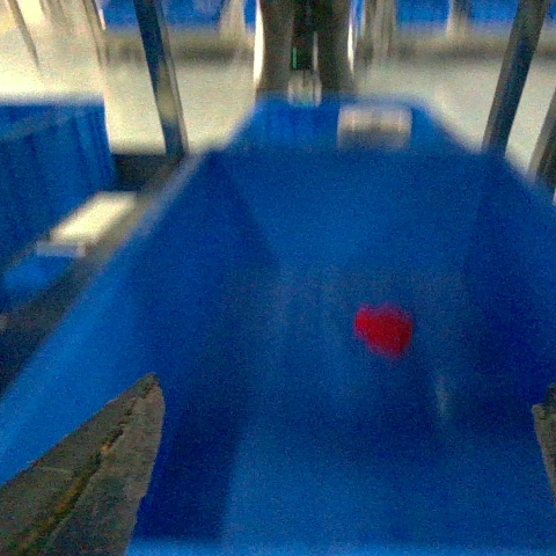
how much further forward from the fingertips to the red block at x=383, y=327 32.3 cm from the fingertips.
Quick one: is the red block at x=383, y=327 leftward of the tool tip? No
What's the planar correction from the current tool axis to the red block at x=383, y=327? Shift 6.4 cm right and 20.8 cm down.
